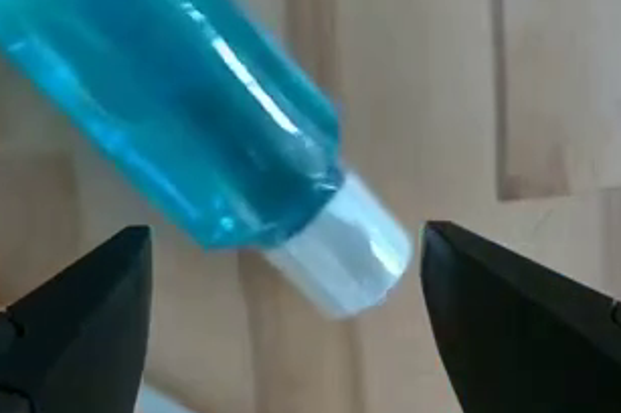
width check, the white cap near 346,252 vs 38 mm: is it wider
True or false?
false

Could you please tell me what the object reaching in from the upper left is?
A blue bottle with a white cap.

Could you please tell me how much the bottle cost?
Sorry, I can't tell the bottle's price from the photo.

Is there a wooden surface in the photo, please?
Yes, there is.

